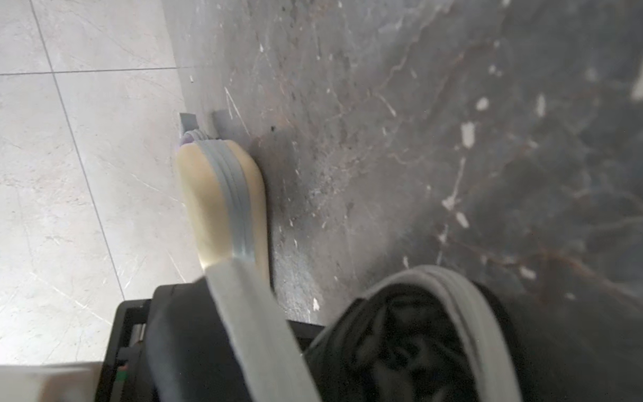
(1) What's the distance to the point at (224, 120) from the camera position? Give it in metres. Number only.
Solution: 0.36
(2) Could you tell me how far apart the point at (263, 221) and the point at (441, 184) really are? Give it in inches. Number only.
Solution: 7
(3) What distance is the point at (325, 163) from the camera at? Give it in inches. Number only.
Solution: 7
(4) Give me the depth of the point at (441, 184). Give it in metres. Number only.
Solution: 0.10
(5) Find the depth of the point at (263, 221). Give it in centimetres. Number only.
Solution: 26
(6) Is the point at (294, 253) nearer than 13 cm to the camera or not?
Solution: no
